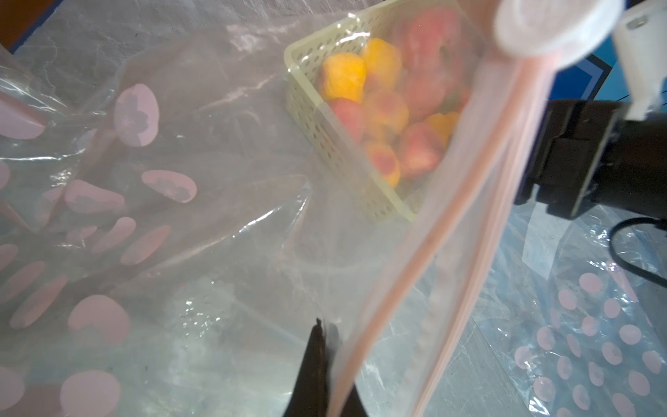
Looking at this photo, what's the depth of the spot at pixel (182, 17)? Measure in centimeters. 29.8 cm
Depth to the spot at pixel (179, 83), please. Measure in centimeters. 27.5 cm
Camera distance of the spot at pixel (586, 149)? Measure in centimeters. 13.6 cm
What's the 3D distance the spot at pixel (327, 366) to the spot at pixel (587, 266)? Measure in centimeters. 56.2 cm
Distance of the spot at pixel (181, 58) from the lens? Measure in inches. 11.2 in
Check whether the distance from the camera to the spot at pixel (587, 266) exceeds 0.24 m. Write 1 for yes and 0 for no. 1
